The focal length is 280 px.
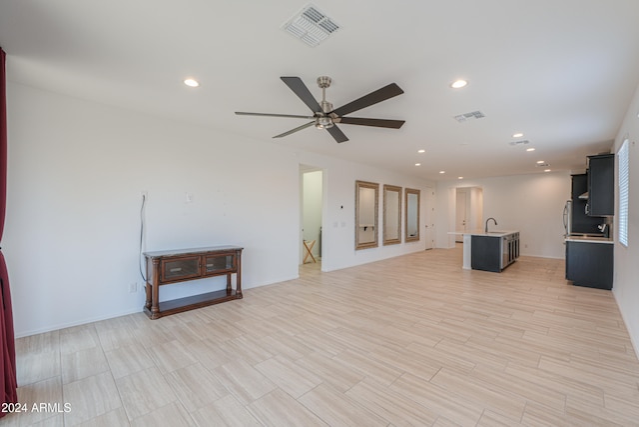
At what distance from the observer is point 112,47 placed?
2311 millimetres

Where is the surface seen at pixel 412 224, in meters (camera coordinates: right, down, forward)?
(3.32, 0.39, 9.88)

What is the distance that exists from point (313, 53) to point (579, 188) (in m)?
6.96

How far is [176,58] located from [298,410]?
119 inches

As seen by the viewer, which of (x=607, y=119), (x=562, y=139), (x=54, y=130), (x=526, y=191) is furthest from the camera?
(x=526, y=191)

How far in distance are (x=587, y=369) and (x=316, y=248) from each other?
6781 mm

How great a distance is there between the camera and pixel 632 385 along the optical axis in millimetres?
2240

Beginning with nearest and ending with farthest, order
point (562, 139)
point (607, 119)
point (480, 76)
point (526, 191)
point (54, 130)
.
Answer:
point (480, 76) < point (54, 130) < point (607, 119) < point (562, 139) < point (526, 191)

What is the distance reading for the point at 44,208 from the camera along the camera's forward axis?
3.19m

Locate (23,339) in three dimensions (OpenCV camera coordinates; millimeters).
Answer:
(-3213, 1366, 3014)

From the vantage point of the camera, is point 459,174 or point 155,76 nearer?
point 155,76

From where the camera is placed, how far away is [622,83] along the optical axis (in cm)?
282

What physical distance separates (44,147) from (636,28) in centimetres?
559

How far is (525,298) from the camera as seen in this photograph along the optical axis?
4535 mm

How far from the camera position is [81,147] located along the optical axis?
3.41 m

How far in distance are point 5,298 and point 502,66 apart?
14.8 feet

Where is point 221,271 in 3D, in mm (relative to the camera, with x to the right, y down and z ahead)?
(-1505, 886, 4250)

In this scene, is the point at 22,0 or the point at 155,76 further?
the point at 155,76

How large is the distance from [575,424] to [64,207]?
5.16 metres

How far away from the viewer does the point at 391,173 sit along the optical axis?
8.68 meters

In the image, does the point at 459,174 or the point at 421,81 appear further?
the point at 459,174

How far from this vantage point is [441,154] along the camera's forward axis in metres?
6.10

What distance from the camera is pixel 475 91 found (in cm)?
303
